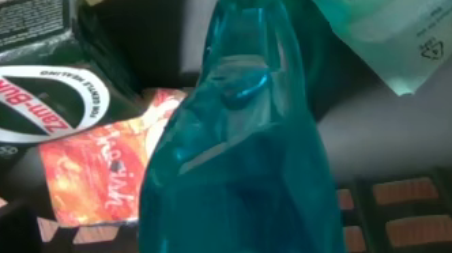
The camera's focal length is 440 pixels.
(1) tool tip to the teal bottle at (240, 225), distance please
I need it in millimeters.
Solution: 25
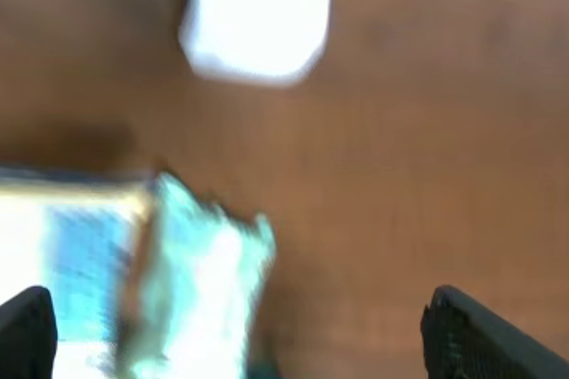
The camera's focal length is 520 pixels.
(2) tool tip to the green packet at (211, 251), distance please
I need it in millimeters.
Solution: 222
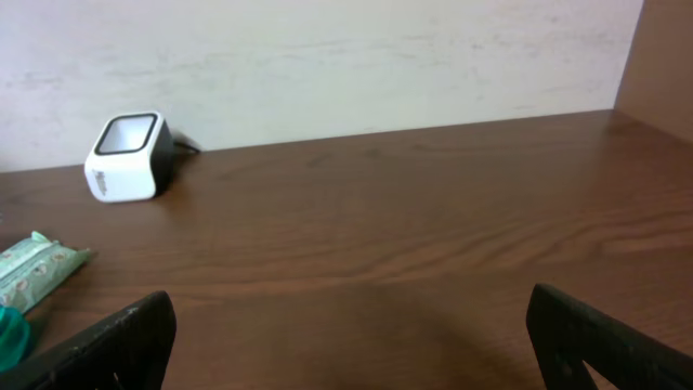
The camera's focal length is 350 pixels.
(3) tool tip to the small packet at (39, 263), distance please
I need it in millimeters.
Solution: 382
